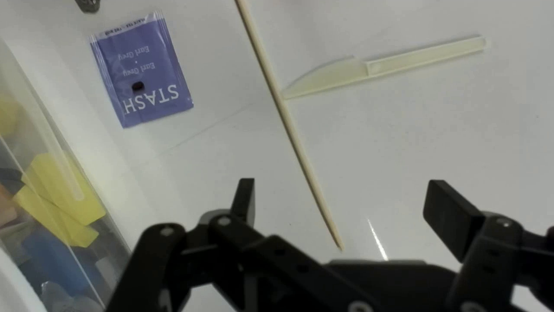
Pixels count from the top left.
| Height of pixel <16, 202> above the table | 41 millimetres |
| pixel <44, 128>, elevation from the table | 17 millimetres |
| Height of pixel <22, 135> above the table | 25 millimetres |
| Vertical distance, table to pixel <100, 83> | 0 millimetres |
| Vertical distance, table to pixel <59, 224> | 44 millimetres |
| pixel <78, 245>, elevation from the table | 43 millimetres |
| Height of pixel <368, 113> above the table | 0 millimetres |
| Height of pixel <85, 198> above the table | 24 millimetres |
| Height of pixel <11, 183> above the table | 37 millimetres |
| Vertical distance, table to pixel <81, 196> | 26 millimetres |
